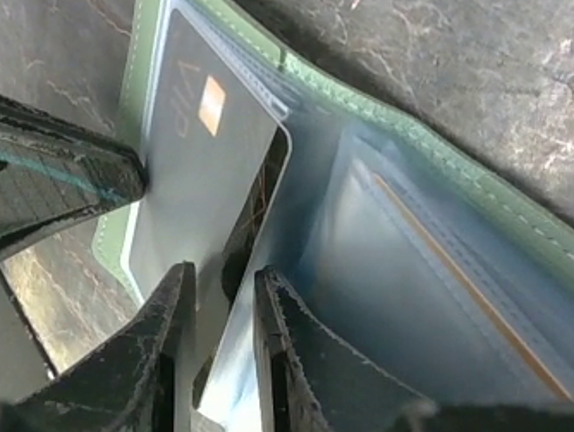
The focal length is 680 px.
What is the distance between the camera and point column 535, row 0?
About 10.1 centimeters from the camera.
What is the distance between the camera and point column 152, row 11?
About 16.6 centimeters from the camera.
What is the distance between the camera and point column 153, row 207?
About 18.2 centimeters from the camera.
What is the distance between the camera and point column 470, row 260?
About 11.3 centimeters from the camera.
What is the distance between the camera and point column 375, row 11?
About 12.3 centimeters from the camera.
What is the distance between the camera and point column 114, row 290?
About 22.3 centimeters from the camera.
